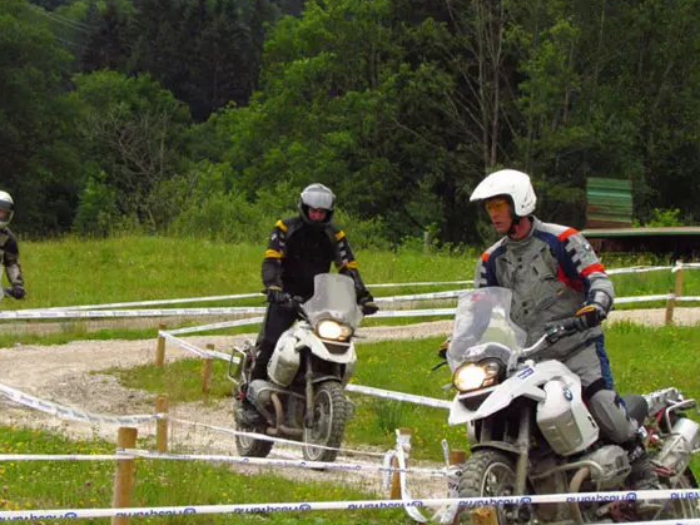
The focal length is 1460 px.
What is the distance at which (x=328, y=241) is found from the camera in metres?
13.0

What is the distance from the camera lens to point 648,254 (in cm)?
3681

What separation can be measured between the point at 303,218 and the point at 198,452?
2.24 meters

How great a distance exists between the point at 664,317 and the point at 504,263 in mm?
16584

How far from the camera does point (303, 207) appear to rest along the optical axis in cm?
1274

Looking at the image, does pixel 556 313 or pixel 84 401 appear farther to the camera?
pixel 84 401

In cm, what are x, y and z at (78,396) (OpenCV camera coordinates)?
(-332, 164, 1784)

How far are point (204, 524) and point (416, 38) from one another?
52.5 m

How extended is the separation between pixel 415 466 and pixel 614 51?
53388 mm

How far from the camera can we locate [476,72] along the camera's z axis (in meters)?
59.5

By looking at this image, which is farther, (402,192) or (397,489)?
(402,192)

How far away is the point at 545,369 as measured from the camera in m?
8.06

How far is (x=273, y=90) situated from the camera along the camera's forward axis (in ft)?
236

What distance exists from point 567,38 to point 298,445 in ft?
160

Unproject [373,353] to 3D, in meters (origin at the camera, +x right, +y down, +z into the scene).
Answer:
(0.35, 1.36, 21.73)

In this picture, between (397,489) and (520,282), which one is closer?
(520,282)

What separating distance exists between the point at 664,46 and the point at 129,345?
4571cm

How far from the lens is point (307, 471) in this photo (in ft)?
39.7

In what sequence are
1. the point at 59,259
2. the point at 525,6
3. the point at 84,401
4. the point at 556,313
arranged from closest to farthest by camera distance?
the point at 556,313 < the point at 84,401 < the point at 59,259 < the point at 525,6

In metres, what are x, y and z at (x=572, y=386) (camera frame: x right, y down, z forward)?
(1.23, 0.68, 8.04)

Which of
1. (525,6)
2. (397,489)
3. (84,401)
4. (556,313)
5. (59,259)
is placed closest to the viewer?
(556,313)

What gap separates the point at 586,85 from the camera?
202ft

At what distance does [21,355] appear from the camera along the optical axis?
21575 mm
